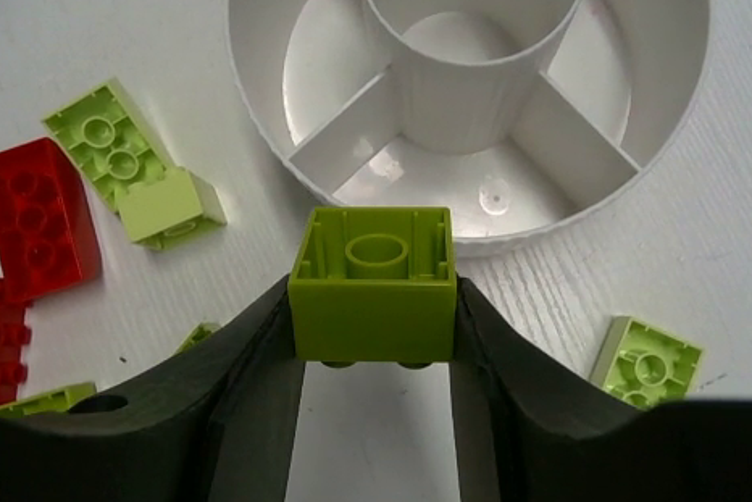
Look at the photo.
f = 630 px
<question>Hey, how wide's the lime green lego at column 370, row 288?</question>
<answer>3 cm.</answer>
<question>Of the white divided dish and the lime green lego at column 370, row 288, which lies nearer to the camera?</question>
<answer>The lime green lego.</answer>
